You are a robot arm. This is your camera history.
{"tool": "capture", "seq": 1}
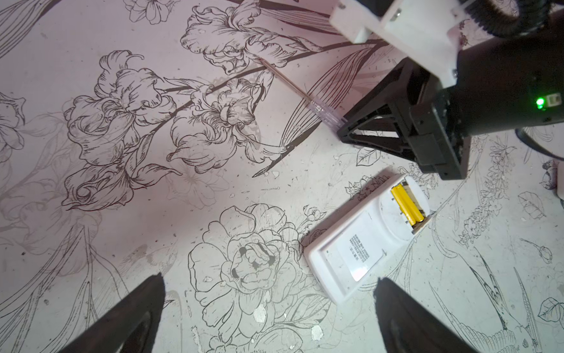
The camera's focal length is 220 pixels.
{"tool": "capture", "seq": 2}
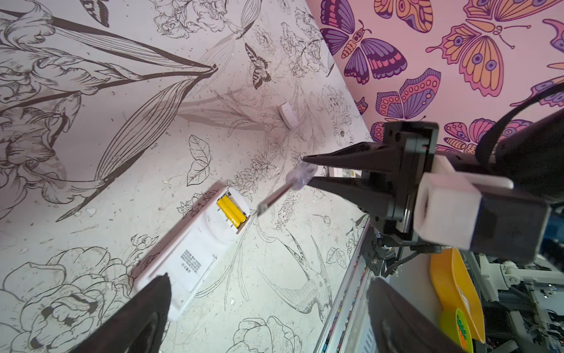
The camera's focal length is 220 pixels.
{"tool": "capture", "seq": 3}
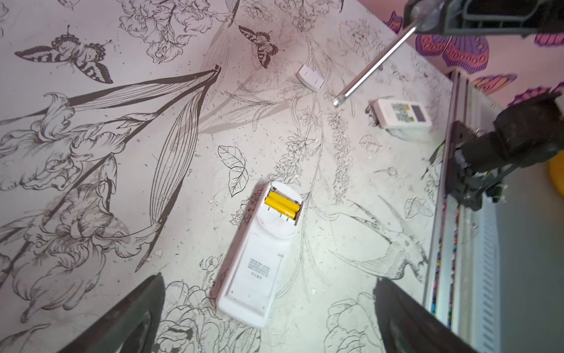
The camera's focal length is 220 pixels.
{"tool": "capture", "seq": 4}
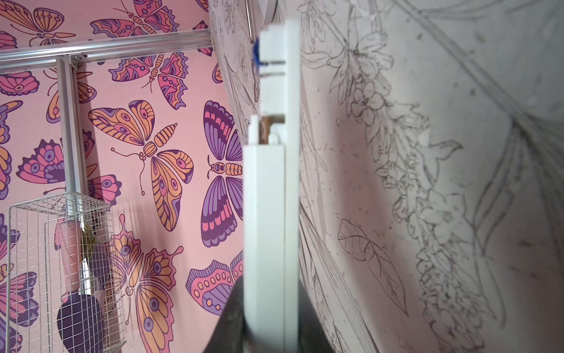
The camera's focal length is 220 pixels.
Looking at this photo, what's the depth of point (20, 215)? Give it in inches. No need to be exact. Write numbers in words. eighteen inches
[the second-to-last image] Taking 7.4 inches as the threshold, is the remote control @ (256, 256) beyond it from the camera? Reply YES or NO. YES
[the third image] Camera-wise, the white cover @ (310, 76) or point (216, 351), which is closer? point (216, 351)
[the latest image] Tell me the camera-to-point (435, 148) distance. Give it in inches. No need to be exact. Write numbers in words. four inches
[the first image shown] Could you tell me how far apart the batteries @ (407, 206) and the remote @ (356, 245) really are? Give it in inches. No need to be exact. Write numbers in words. three inches
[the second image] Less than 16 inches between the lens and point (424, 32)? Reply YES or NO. NO
